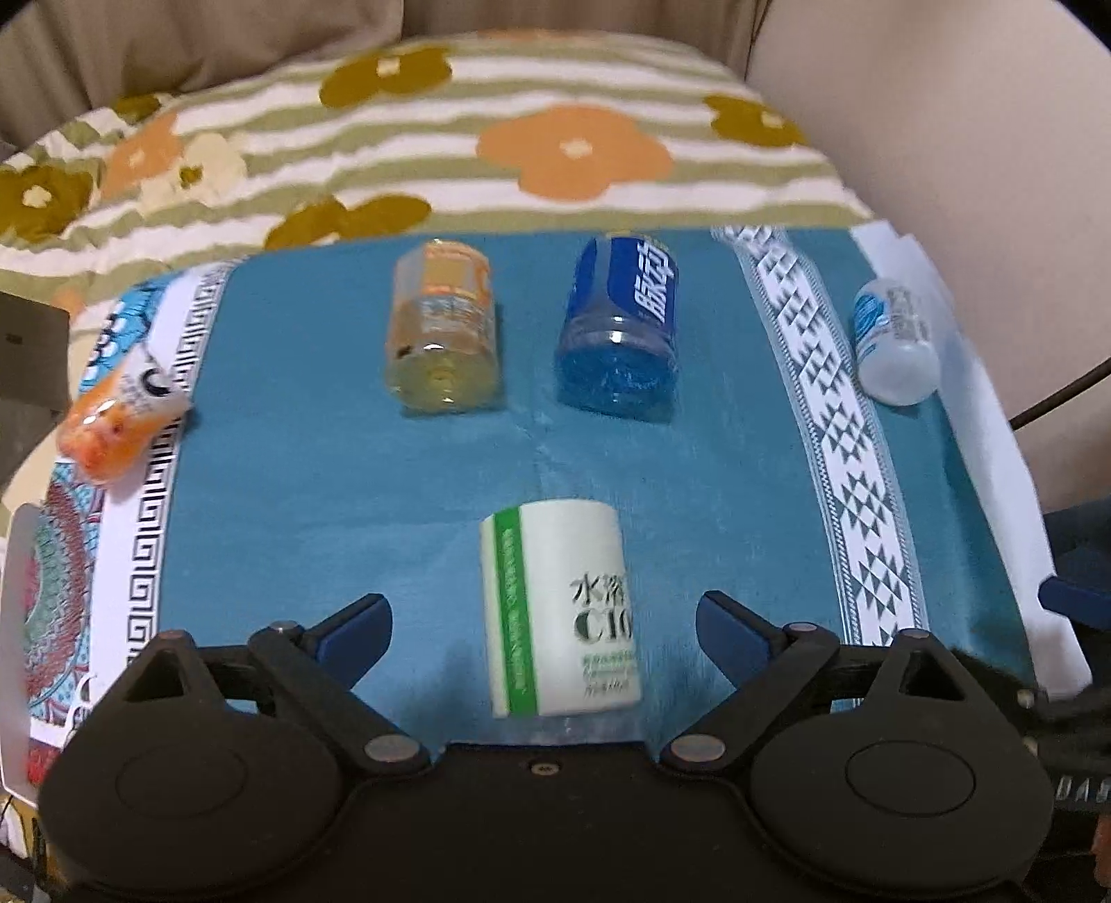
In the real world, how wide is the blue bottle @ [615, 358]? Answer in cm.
5.5 cm

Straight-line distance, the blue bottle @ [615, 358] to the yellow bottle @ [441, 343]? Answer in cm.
8.4 cm

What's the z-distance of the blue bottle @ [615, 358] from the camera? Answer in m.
0.248 m

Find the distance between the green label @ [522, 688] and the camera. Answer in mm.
183 mm

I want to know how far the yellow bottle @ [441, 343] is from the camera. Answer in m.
0.236 m

